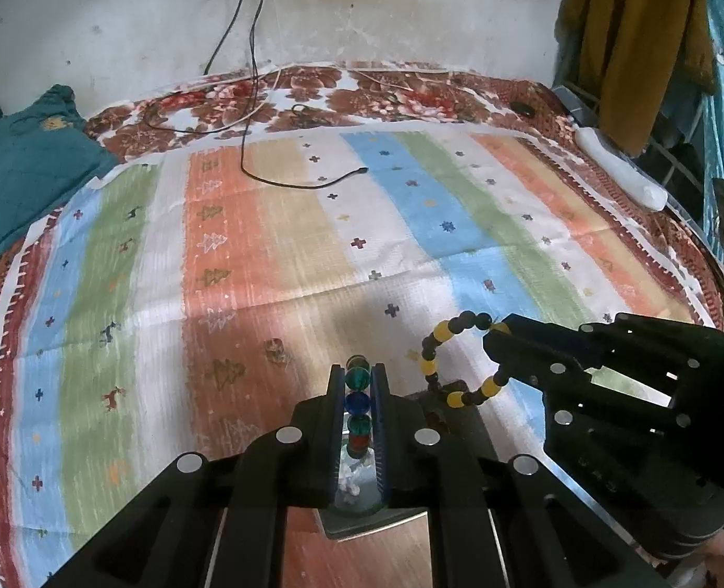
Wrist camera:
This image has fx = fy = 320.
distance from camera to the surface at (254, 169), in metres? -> 0.513 metres, roughly.
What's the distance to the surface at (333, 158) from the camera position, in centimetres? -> Depth: 55.9 centimetres.
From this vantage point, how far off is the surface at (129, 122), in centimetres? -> Close to 59.0 centimetres.
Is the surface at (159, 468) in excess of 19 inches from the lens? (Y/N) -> N.
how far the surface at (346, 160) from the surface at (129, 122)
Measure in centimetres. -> Straight line: 62.3 centimetres.
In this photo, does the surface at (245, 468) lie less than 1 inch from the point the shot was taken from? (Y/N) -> N.
